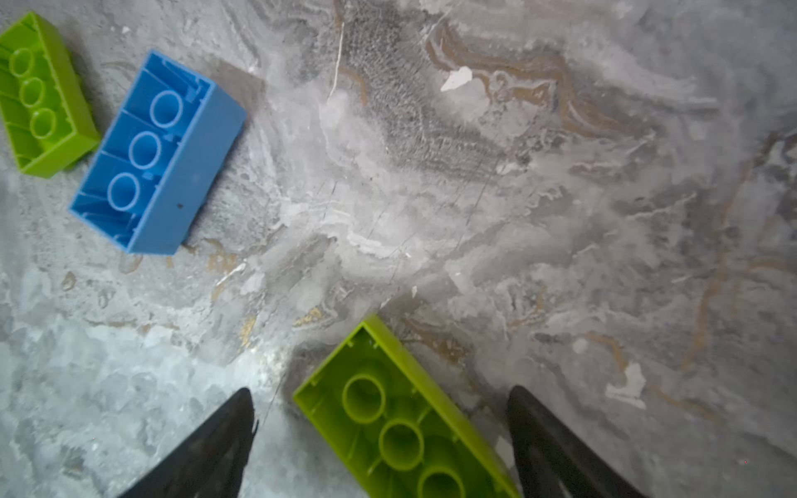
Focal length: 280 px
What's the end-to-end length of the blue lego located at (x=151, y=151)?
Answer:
approx. 6.5 centimeters
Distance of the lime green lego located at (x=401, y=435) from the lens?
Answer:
approx. 8.8 centimeters
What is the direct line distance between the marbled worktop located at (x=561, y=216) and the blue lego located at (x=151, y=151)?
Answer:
approx. 15.6 centimeters
